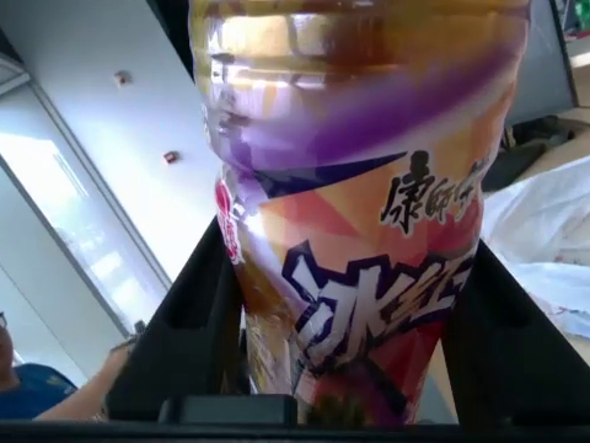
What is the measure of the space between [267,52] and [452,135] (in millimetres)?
32

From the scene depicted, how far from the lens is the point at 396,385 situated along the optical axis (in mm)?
94

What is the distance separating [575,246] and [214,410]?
21.93 inches

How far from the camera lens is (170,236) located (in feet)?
10.464

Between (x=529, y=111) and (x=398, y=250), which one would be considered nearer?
(x=398, y=250)

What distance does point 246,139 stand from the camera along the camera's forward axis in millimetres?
69

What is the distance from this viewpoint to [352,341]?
8.4cm

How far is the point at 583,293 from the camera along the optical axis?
1.194ft

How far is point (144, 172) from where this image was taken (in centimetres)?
298.4

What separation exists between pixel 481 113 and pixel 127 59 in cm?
313.6

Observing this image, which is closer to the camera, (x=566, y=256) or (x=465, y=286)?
(x=465, y=286)

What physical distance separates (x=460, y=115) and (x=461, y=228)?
0.93 inches

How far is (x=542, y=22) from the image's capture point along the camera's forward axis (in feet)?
2.087

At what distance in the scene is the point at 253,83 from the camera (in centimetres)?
6.4

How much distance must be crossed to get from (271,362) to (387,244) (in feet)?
0.152

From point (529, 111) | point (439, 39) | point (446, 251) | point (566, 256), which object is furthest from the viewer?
point (529, 111)

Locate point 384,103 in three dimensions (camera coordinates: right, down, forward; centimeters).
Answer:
(1.3, -1.8, 6.0)

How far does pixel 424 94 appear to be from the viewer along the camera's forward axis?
6.0 cm

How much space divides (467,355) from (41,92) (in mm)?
3432

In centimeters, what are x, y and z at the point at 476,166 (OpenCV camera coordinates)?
(3.3, -1.0, 7.1)

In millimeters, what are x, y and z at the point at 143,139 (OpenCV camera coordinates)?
(-1091, -590, 2899)

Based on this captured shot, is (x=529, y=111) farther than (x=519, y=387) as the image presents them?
Yes

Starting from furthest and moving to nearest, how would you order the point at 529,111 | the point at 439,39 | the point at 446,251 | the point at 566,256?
the point at 529,111 > the point at 566,256 > the point at 446,251 > the point at 439,39
